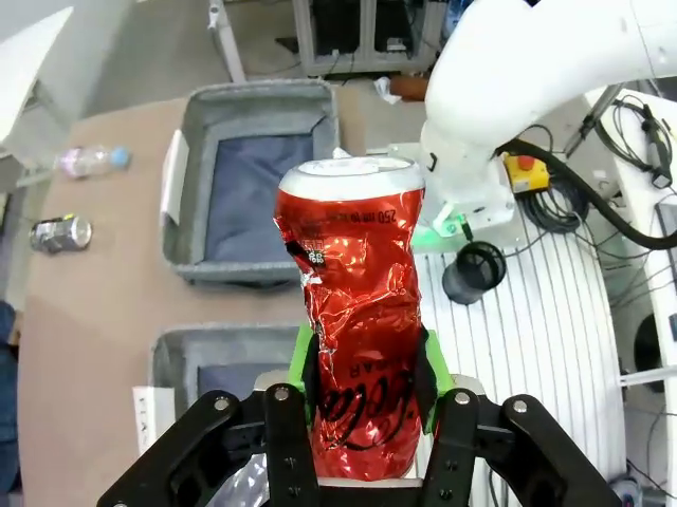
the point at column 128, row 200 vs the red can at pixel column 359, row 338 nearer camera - The red can at pixel column 359, row 338
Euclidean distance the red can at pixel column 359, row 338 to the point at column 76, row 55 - 249.0 cm
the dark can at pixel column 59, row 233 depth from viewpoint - 49.9 cm
